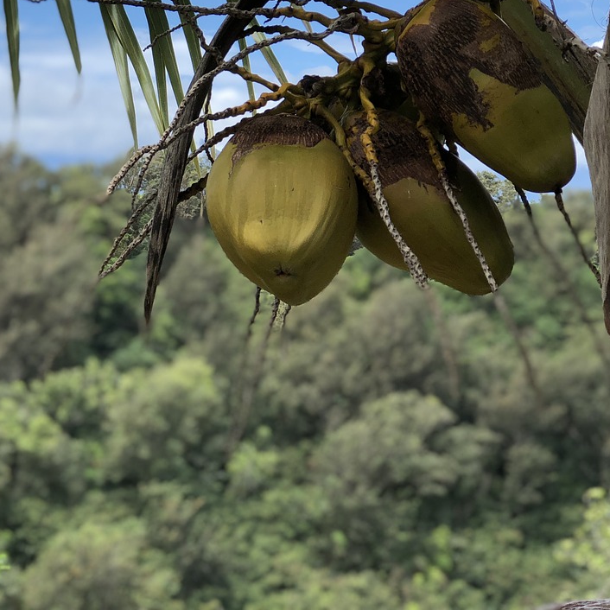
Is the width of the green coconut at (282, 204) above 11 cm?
yes
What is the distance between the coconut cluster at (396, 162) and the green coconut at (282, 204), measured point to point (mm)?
Looks like 152 mm.
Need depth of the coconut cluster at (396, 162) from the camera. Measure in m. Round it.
Roughly 1.89 m from the viewpoint.
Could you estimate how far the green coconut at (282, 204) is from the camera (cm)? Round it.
It's about 185 cm away.
